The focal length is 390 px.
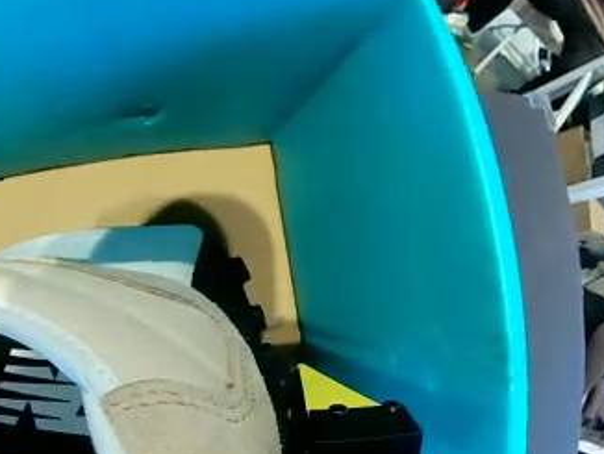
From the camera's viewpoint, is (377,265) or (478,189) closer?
(478,189)

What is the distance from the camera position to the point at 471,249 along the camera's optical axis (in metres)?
0.09

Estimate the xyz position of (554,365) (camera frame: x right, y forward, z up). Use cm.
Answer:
(24.3, 29.7, -13.0)

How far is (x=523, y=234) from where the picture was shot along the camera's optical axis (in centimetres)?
29.6

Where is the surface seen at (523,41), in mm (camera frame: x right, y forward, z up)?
(1201, 1666, 969)

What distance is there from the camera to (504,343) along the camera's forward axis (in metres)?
0.08

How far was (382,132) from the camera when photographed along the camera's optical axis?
118mm

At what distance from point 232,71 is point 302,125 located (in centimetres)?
5.2

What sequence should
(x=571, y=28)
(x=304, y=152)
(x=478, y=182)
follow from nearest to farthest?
(x=478, y=182), (x=304, y=152), (x=571, y=28)

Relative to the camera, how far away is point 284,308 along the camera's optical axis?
0.20 m

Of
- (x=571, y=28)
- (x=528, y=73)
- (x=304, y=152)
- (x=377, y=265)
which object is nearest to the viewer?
(x=377, y=265)

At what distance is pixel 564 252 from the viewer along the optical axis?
1.060ft

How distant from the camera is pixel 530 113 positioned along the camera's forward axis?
33.1cm

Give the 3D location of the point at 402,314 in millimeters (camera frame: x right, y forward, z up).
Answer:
(33, 122, -28)

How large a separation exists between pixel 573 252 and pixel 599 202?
74.7 cm

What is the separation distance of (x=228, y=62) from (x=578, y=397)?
1.482 feet

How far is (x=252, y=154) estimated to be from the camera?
0.682 ft

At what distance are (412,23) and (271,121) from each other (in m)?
0.10

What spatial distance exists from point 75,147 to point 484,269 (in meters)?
0.17

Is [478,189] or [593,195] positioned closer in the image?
[478,189]

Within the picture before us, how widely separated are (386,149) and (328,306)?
3.21 inches

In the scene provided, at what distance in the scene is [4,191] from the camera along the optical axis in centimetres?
15.5

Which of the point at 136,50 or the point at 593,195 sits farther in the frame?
the point at 593,195
